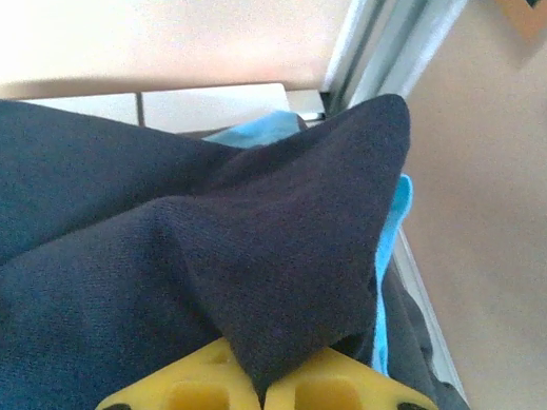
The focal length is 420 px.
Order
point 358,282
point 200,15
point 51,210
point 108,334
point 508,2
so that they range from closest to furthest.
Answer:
point 358,282
point 108,334
point 51,210
point 508,2
point 200,15

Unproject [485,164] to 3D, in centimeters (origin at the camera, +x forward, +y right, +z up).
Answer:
(20.4, 10.2, 1.9)

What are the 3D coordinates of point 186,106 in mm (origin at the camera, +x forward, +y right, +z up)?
(263, -56, 63)

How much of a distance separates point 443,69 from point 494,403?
174 mm

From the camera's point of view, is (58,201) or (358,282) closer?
(358,282)

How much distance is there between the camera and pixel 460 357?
0.233 meters

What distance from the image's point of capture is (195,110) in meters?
0.263

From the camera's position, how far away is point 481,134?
20.6 cm

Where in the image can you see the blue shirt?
(257,130)

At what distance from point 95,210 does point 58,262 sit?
0.030 meters

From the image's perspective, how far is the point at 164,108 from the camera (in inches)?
10.24

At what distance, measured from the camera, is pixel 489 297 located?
0.207 metres

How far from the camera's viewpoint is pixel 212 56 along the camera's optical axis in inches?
10.26

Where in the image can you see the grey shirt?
[423,340]

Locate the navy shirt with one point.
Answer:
[73,265]

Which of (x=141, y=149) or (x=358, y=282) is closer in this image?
(x=358, y=282)

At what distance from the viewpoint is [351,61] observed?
27.9 cm

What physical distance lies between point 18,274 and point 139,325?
5.2 cm

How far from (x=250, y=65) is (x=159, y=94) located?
6.2cm

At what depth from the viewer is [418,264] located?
0.829 ft
